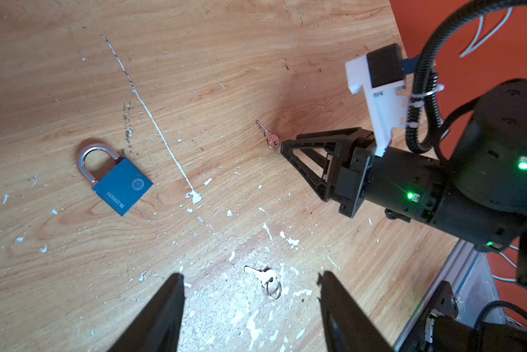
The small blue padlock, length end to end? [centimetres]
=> ~6.3 centimetres
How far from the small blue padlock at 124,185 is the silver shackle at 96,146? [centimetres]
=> ~4.2 centimetres
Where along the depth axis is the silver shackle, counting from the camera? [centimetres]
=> ~21.2 centimetres
